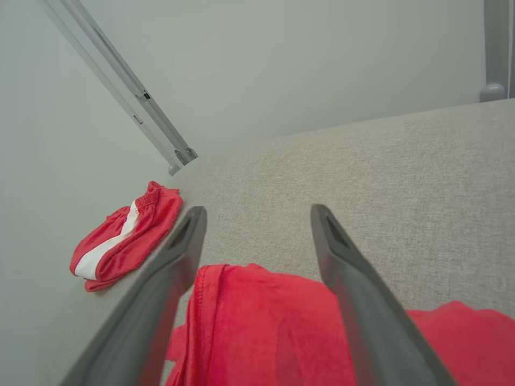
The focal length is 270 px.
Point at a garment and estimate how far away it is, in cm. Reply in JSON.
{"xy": [112, 252], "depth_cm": 37.2}
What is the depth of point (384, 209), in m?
0.237
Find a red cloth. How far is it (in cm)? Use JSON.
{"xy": [260, 336], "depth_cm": 15.9}
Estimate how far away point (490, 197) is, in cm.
19.8
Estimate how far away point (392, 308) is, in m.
0.064
